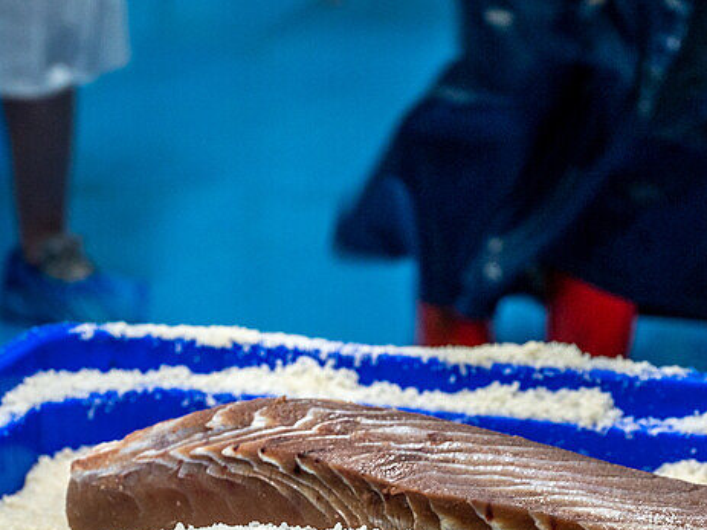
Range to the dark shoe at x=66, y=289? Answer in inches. 95.7in
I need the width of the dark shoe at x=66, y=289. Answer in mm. 104mm
